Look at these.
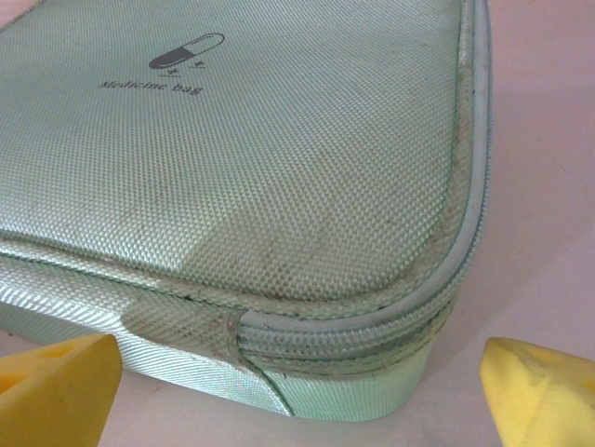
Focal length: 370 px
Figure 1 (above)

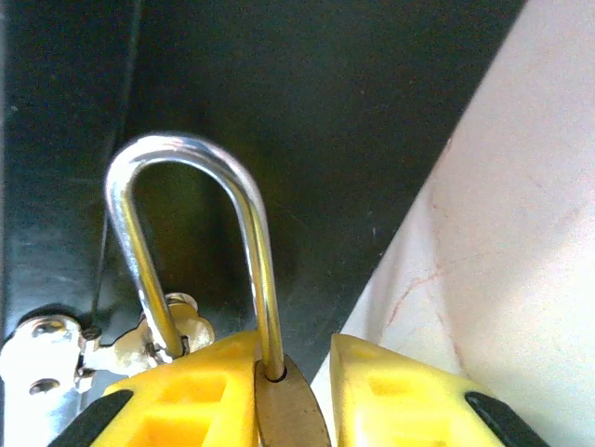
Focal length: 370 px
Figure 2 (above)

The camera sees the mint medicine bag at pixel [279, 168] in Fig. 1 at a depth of 4.1 inches.
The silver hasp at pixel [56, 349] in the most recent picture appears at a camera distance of 3.3 inches.
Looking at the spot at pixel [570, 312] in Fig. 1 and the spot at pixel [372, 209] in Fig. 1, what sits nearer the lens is the spot at pixel [372, 209] in Fig. 1.
